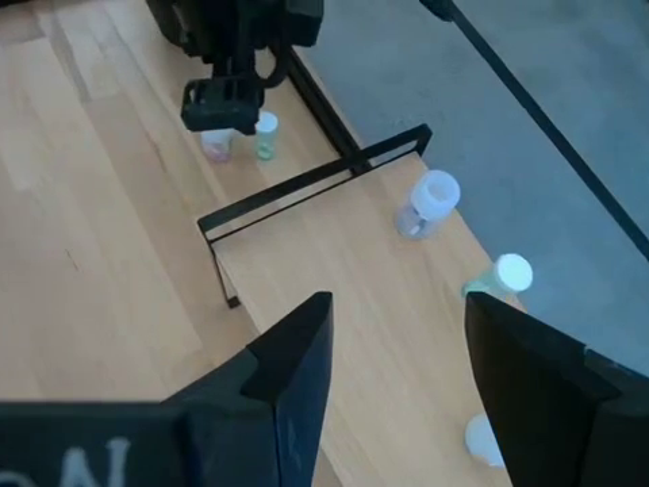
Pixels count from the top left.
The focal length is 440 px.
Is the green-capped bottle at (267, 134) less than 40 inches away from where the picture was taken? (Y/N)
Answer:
Y
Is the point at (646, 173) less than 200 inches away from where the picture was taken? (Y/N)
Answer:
Y
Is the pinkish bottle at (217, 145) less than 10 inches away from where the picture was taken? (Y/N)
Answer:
N
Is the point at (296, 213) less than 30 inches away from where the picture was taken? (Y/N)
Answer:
Y
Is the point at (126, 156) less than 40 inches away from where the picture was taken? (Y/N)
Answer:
Y
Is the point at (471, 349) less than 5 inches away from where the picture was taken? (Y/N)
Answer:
Y
